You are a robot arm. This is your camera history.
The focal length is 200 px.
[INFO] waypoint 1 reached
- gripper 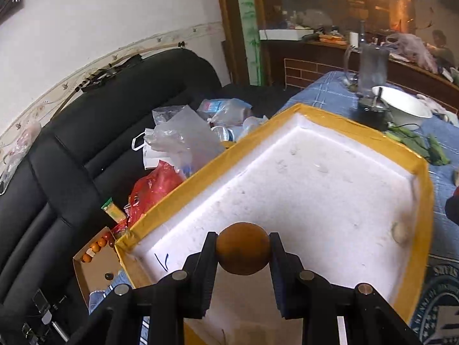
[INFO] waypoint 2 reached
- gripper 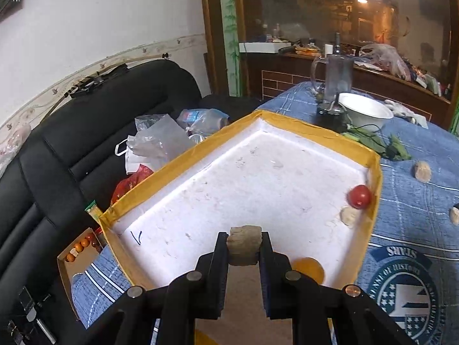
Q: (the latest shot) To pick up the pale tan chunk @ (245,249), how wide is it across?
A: 19 mm
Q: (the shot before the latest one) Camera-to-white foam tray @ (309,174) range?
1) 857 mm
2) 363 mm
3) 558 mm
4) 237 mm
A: 4) 237 mm
